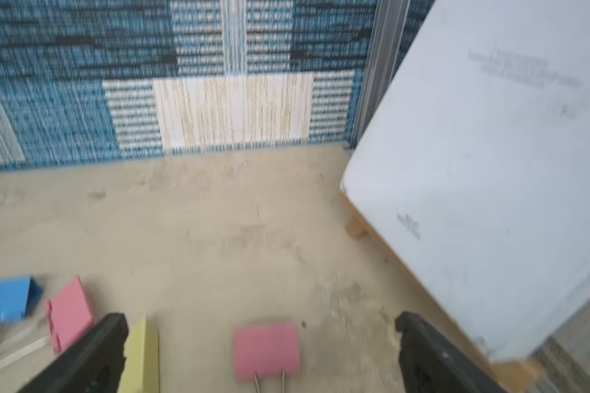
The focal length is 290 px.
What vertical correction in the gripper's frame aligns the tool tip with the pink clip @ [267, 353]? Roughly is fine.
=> 13cm down
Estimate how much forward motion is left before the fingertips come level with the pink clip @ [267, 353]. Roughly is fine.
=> 8cm
